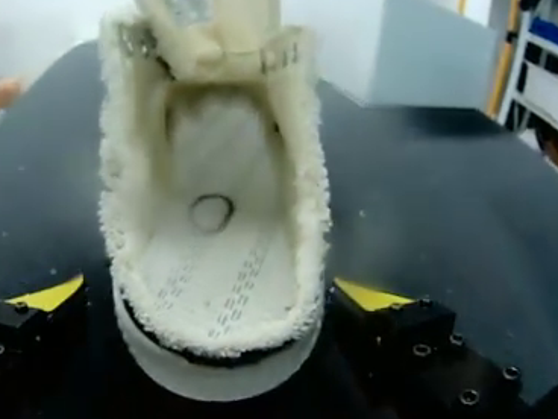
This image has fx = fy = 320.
Q1. How far off is point <401, 280> from whoever took this picture?
A1. It's roughly 155 millimeters from the lens.

Q2. Need depth of point <152, 0> from the camera.
A2. The depth is 122 millimeters.

Q3. How do point <156, 26> and point <470, 295> compare, which is closer to the camera?
A3. Point <156, 26> is closest.

Q4. Give me the depth of point <419, 117>.
A4. About 356 millimeters from the camera.

